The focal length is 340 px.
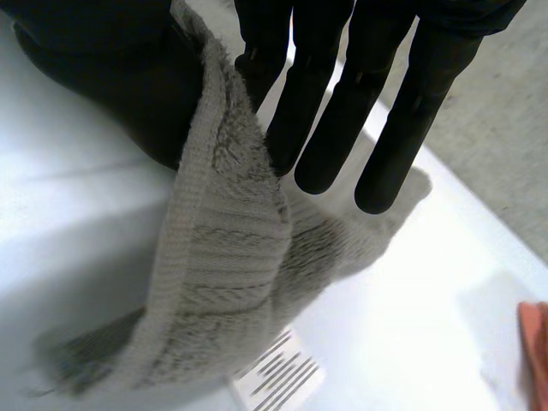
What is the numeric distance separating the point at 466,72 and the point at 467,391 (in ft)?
1.561

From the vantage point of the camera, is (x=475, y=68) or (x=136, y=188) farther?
(x=475, y=68)

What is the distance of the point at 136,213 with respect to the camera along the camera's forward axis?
158 millimetres

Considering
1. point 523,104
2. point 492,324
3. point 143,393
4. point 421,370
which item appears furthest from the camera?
point 523,104

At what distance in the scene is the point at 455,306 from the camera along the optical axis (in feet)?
0.870

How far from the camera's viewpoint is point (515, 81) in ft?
1.582

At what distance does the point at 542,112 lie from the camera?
1.554 feet

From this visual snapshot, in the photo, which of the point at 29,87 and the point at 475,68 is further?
the point at 475,68

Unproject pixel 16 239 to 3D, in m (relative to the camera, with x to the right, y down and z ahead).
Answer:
(-0.092, 0.013, 0.121)

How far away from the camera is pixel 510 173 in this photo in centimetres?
51.3

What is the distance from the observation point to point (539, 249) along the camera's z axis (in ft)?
1.692

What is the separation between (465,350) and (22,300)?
0.854 ft

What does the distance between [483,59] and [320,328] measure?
0.516 m

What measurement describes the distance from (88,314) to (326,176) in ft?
0.340

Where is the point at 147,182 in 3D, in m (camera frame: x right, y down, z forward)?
(-0.063, -0.010, 0.173)

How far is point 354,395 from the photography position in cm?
15.9

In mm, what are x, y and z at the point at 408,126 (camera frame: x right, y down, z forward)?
(50, -28, 122)

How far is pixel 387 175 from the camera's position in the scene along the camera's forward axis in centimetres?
12.7

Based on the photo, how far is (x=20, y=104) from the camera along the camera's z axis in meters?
0.157

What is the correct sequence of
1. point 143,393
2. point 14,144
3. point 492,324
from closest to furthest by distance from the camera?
point 143,393 → point 14,144 → point 492,324

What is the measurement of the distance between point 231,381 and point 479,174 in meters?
0.548

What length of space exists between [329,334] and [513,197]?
19.41 inches

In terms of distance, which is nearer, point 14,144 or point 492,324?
point 14,144
